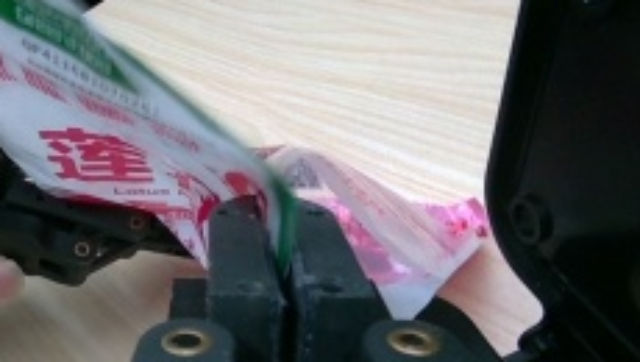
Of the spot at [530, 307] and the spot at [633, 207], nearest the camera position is the spot at [633, 207].
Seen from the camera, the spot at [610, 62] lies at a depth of 10.3 cm.
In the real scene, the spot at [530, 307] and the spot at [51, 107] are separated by 18.5 cm, point to point.
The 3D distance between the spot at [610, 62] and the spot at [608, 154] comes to 1.6 cm.
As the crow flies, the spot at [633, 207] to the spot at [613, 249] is 1.0 cm.
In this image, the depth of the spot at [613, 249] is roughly 11.5 cm.
